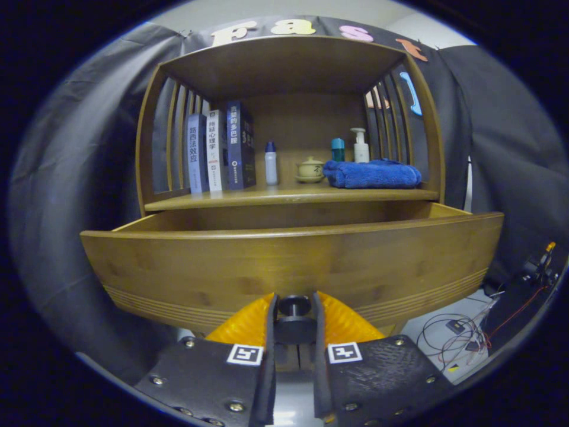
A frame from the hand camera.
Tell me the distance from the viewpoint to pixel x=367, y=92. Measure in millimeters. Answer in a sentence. Pixel x=367, y=92 lies at roughly 478 millimetres from the camera.
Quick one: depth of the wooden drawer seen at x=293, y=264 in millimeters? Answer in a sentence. The scene depth at the wooden drawer seen at x=293, y=264 is 139 millimetres.
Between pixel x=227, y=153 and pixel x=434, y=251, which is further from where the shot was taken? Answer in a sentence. From the camera's viewpoint, the farther of pixel x=434, y=251 and pixel x=227, y=153 is pixel x=227, y=153.
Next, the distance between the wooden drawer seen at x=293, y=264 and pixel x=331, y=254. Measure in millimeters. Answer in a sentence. A straight line from the wooden drawer seen at x=293, y=264 to pixel x=331, y=254 would be 30 millimetres long.
